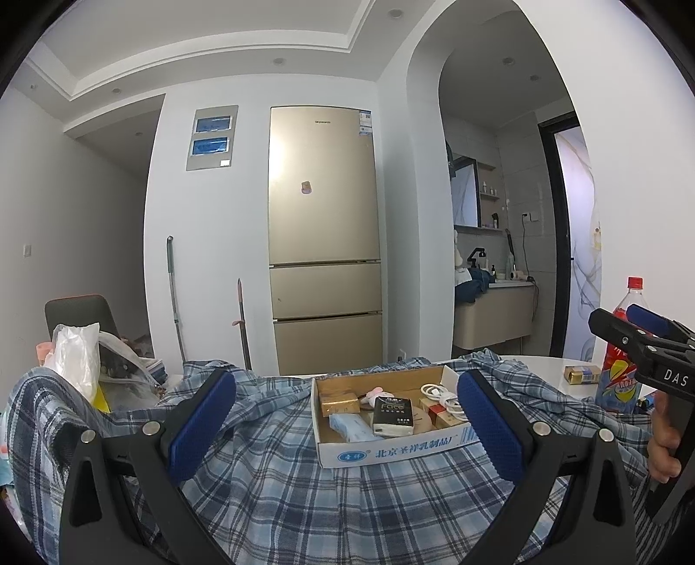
(1) What is the depth value of the white table @ column 542, row 370? Measure in inches. Use a full sentence.
Solution: The camera is separated from the white table @ column 542, row 370 by 17.9 in.
(2) How far from the camera would you say the gold fridge @ column 323, row 239 is? Measure in inches. Use a full sentence.
Solution: The distance between the lens and the gold fridge @ column 323, row 239 is 46.8 in.
(3) Give the depth of the black tissue pack @ column 393, row 414 relative to the camera. Measure in inches. Use a full sentence.
Solution: Measured from the camera, the black tissue pack @ column 393, row 414 is 11.5 in away.
